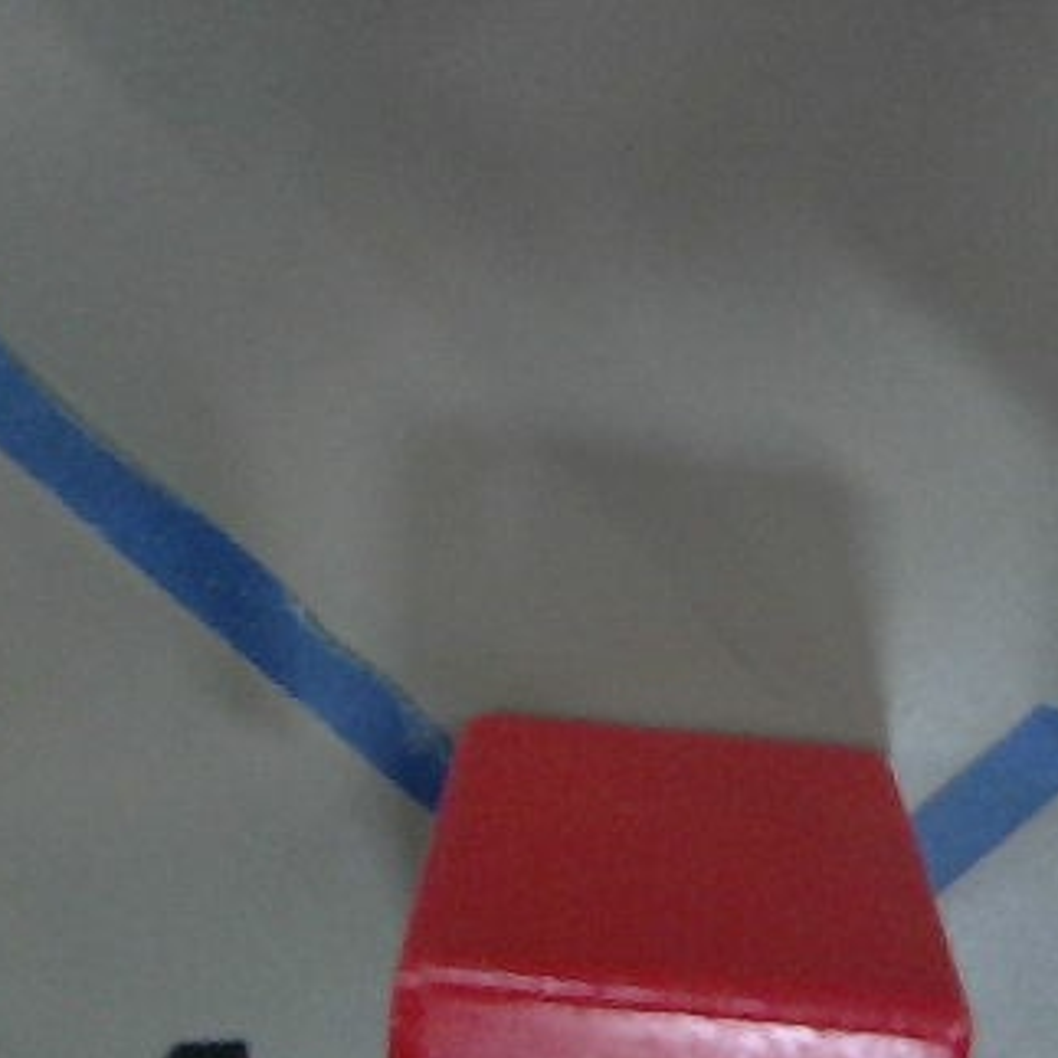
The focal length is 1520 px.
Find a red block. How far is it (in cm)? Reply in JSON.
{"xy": [686, 1026], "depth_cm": 12.6}
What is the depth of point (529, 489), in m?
0.164
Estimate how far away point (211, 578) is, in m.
0.168
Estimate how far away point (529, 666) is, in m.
0.170
